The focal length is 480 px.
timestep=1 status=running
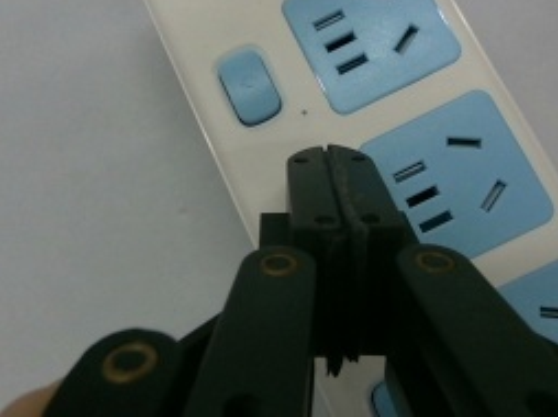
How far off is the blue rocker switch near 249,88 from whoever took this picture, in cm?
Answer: Around 11.7 centimetres.
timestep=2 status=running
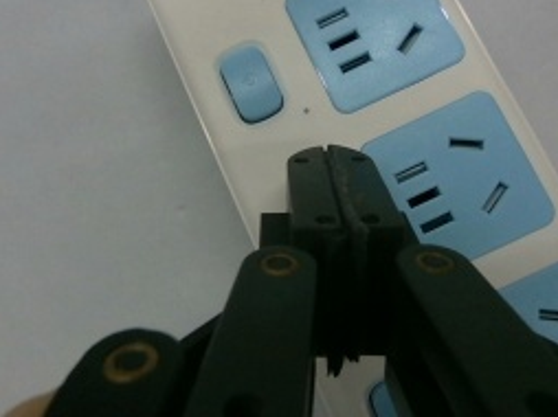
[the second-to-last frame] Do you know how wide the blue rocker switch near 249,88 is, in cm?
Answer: I'd put it at 1.1 centimetres.
